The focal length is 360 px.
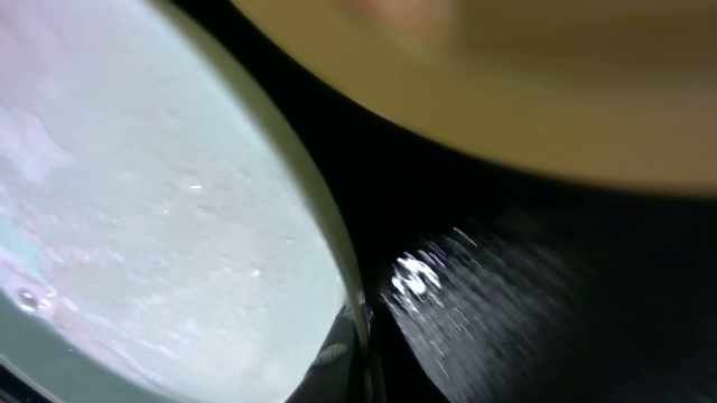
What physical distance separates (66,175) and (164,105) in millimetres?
48

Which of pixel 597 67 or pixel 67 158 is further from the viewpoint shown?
pixel 67 158

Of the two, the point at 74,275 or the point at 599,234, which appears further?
the point at 74,275

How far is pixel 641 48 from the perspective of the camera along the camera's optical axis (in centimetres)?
6.9

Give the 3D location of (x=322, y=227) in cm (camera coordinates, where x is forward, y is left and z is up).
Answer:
(9.8, 0.9, -0.7)

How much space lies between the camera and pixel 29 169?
11.8cm

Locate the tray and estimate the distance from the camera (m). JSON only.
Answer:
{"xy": [538, 292], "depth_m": 0.098}

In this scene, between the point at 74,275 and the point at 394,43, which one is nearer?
the point at 394,43

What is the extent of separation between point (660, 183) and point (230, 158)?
0.103 meters

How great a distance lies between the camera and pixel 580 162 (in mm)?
82

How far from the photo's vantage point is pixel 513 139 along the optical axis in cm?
8.3

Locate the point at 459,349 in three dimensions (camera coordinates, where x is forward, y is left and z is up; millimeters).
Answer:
(114, -33, -47)

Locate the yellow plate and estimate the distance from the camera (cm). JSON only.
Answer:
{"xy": [505, 77], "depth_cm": 7.7}

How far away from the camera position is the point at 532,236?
9.2cm

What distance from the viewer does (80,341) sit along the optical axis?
0.152 metres

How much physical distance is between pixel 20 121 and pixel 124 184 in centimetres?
3.8

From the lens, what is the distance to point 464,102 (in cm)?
8.1

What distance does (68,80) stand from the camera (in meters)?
0.100
